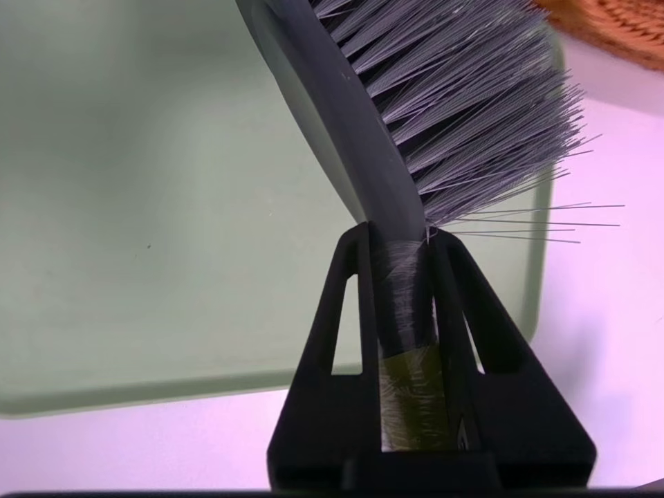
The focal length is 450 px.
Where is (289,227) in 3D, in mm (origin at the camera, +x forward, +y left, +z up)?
(285, 26, 14)

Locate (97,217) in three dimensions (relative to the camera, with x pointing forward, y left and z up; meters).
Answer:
(0.245, 0.124, 0.017)

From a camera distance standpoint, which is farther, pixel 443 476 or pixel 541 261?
pixel 541 261

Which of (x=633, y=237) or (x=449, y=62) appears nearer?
(x=449, y=62)

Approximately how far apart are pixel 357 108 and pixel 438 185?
3.4 cm

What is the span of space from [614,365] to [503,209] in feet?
0.727

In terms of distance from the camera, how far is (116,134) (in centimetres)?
24.4

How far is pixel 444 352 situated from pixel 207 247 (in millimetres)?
193

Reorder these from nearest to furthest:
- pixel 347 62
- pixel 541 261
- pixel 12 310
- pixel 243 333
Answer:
pixel 347 62
pixel 12 310
pixel 243 333
pixel 541 261

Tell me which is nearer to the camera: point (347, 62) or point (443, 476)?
point (443, 476)

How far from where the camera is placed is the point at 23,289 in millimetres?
236

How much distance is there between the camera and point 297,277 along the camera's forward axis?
0.290 meters

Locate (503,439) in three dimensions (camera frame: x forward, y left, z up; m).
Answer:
(0.071, -0.028, -0.031)

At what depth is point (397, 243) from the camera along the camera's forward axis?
12.0 centimetres

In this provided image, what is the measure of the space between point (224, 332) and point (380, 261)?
18.0 centimetres

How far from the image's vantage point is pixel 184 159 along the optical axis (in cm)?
25.8

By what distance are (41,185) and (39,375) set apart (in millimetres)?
99

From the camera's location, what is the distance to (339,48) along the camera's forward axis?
0.391ft

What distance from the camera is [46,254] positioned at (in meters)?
0.238

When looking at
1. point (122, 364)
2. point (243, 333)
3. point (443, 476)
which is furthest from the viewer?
point (243, 333)

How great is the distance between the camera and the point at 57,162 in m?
0.236

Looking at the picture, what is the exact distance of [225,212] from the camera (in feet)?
0.883

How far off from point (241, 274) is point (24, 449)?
144 millimetres
